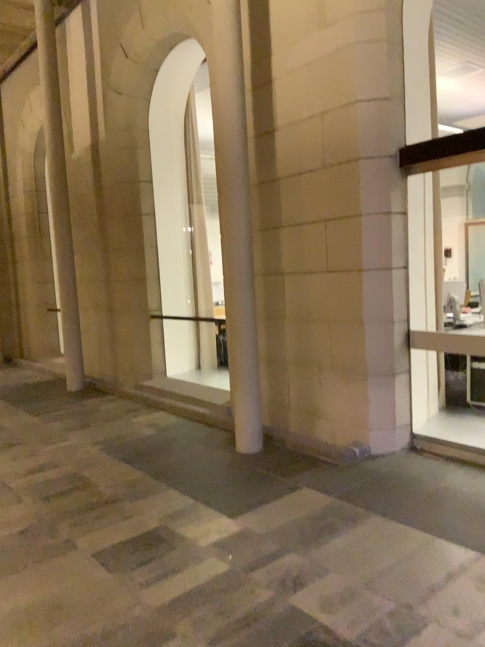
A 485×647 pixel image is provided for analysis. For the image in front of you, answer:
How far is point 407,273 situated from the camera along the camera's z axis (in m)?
4.01

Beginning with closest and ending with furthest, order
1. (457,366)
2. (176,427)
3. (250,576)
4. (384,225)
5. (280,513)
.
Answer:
(250,576) → (280,513) → (384,225) → (457,366) → (176,427)

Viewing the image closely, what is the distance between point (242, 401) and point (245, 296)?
2.67 ft

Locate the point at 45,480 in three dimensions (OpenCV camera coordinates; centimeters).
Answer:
(-139, 116, 382)

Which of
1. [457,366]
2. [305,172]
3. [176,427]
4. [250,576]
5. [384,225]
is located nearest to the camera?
[250,576]

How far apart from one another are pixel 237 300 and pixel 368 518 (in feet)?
5.99

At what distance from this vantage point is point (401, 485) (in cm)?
341

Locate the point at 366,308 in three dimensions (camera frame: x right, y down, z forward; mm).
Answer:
(900, -58, 3875)

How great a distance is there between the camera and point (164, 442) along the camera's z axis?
448 centimetres

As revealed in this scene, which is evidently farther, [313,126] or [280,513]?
[313,126]

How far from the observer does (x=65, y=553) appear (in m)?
2.79

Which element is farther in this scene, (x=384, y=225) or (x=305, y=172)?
(x=305, y=172)

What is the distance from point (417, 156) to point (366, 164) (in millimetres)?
351

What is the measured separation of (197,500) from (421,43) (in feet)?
12.5

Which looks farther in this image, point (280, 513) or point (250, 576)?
point (280, 513)

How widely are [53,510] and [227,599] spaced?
1485 mm

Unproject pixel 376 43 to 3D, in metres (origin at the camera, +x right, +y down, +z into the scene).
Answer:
(0.93, -1.89, 3.71)

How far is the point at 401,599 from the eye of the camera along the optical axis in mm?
2252

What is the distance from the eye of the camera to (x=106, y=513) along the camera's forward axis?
3.23 m

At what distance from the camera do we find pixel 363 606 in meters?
2.22

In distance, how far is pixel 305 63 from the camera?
4.07 meters

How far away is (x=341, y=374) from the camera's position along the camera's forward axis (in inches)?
162

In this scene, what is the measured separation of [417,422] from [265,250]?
1.87 m
